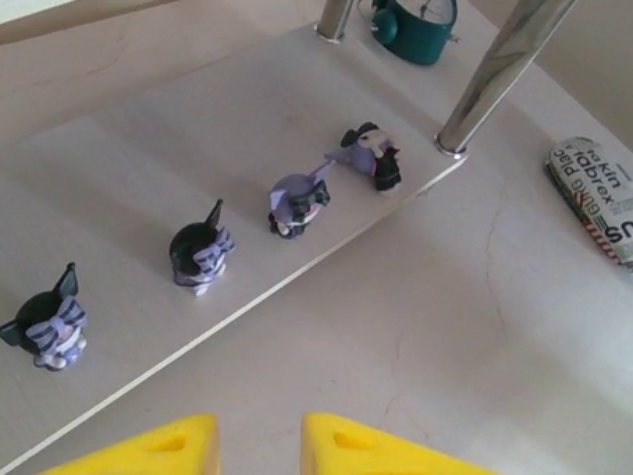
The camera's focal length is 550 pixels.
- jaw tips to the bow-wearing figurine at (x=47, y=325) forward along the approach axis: 0.17 metres
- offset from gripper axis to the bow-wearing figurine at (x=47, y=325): 0.11 metres to the left, then 0.09 metres down
